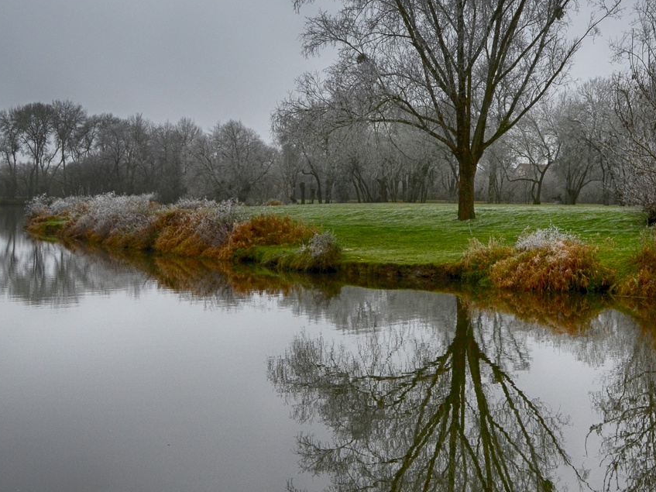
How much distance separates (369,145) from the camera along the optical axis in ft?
156

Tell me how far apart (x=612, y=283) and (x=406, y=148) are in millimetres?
36156

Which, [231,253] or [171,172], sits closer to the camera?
[231,253]

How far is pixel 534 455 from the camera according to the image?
497cm

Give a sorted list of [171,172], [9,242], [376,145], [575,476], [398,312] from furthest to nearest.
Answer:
1. [171,172]
2. [376,145]
3. [9,242]
4. [398,312]
5. [575,476]

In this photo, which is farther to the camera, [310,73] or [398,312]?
[310,73]

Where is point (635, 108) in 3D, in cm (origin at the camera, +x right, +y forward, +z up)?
(908, 1957, 405)

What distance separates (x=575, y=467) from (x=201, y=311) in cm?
738

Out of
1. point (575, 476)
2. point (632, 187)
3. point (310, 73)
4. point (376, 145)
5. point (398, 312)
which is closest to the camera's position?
point (575, 476)

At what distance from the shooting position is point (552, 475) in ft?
15.1

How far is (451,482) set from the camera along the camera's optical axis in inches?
177

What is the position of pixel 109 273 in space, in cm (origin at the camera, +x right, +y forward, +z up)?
(-527, 1684, -64)

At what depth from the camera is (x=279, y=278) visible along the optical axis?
15.9 meters

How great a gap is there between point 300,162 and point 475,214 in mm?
35830

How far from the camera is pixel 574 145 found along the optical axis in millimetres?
45580

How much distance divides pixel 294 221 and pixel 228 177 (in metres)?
33.9

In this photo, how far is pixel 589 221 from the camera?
19.1 metres

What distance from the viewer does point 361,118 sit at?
747 inches

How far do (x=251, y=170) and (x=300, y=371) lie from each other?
161 ft

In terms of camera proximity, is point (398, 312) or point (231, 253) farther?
point (231, 253)

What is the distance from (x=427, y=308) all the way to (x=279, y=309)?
2.45m

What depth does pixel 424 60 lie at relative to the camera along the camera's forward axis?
62.8 feet

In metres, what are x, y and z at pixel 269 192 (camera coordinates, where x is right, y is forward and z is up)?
(-5.25, 62.60, 4.95)
